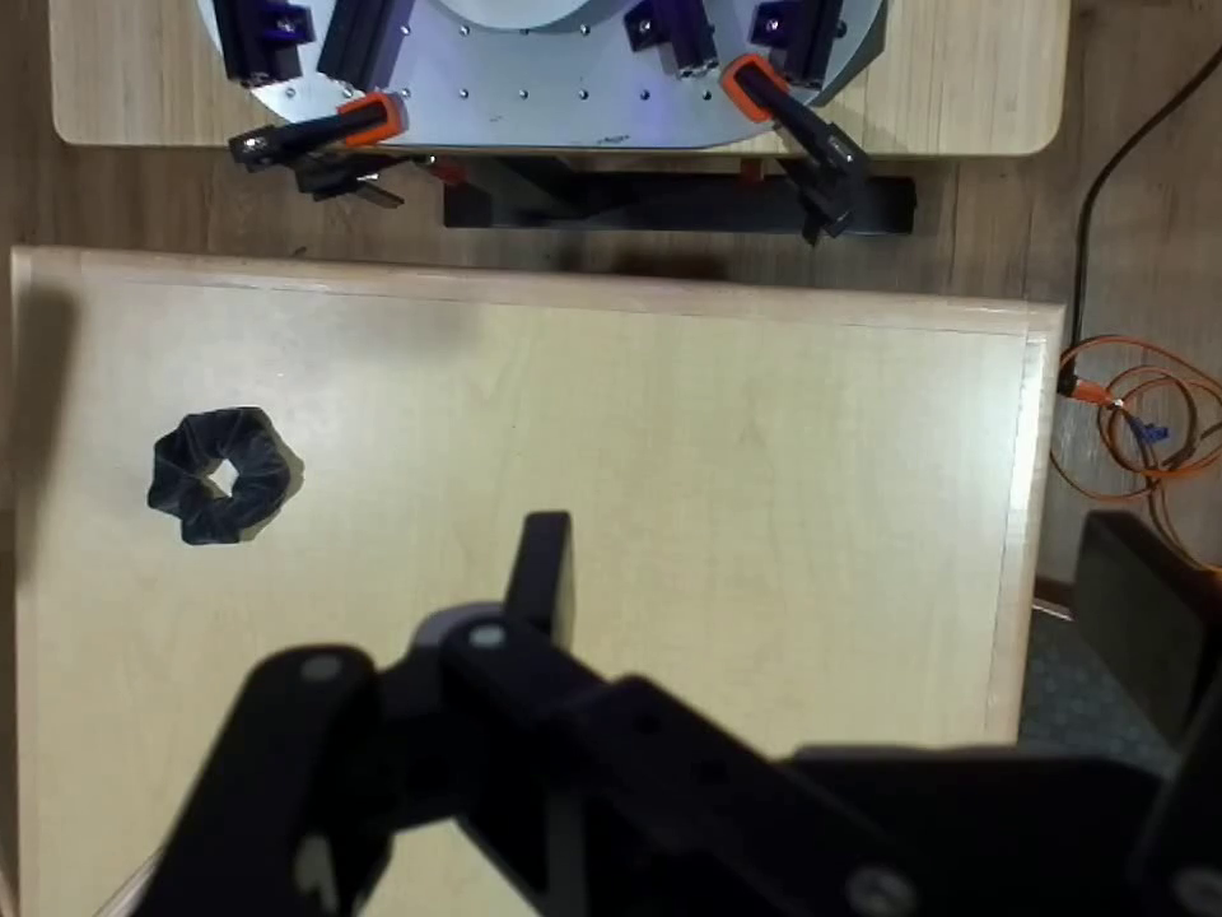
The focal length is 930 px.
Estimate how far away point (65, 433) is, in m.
0.702
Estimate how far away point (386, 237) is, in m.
1.465
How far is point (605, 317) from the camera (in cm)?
64.4
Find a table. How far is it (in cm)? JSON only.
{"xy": [730, 433], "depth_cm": 64.2}
